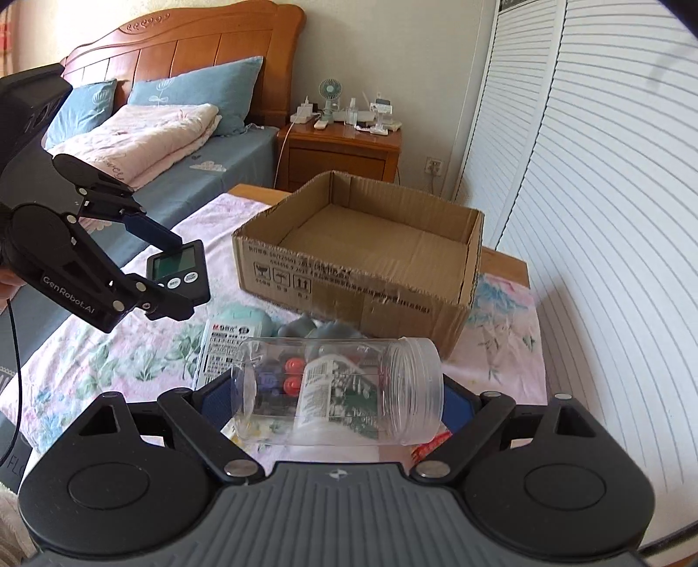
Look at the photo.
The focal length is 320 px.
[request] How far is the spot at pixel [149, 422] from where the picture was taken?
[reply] 0.076 m.
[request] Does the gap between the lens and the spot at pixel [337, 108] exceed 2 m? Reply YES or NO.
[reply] NO.
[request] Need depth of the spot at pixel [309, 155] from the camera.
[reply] 1.169 m.
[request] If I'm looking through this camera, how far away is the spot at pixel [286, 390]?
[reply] 0.112 m.
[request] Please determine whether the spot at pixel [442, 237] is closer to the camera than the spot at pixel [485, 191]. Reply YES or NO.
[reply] YES.
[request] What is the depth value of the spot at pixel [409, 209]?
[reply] 0.487 m.
